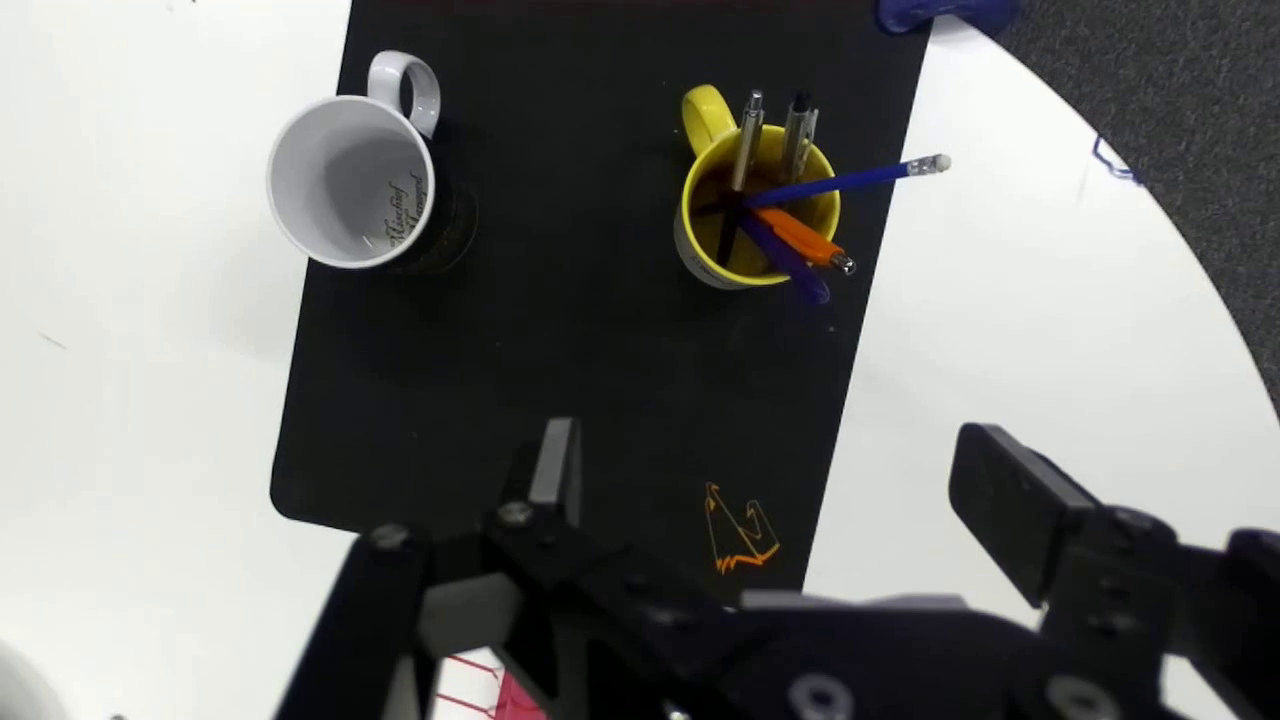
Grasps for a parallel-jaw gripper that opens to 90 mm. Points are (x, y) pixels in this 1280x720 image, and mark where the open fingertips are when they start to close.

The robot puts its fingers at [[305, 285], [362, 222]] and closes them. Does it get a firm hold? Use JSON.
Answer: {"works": true}

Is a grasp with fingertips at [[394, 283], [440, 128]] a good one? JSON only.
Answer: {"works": true}

